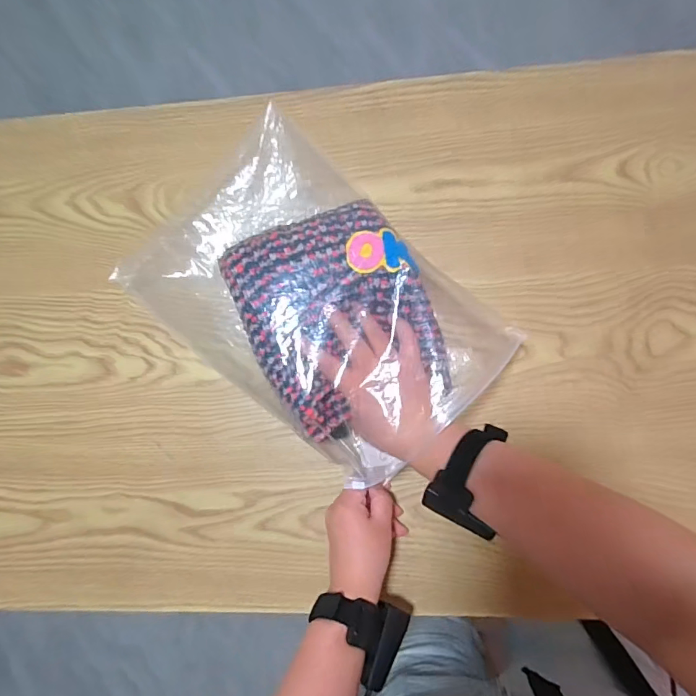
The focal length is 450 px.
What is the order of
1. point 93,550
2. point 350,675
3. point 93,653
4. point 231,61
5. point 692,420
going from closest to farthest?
1. point 350,675
2. point 692,420
3. point 93,550
4. point 93,653
5. point 231,61

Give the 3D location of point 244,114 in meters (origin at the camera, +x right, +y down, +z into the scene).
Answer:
(-0.123, -0.278, 0.538)

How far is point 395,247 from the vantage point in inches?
16.73

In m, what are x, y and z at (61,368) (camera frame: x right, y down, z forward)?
(-0.338, 0.025, 0.523)

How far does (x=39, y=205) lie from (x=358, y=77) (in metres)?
1.123

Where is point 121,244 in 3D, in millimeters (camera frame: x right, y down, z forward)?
(-271, -123, 534)

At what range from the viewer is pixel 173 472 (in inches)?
20.02

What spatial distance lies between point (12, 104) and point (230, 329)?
5.005 feet

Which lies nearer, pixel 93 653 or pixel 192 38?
pixel 93 653

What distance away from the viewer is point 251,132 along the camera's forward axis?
0.517 metres

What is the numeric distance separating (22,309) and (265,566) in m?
0.424

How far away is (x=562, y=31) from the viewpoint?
130.9 cm

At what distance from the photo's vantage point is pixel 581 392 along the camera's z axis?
47.1 cm

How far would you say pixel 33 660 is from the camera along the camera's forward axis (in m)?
1.247

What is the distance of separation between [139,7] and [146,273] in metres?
1.435

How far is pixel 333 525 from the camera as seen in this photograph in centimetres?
43.6

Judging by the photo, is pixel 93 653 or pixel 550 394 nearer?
pixel 550 394

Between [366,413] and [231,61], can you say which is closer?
[366,413]

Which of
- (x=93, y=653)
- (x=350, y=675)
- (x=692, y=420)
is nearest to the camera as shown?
(x=350, y=675)

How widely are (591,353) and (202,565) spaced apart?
48.0cm

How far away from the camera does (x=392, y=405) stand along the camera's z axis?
401 millimetres

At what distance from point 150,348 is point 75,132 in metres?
0.285

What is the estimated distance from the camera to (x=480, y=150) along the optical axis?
50.9cm
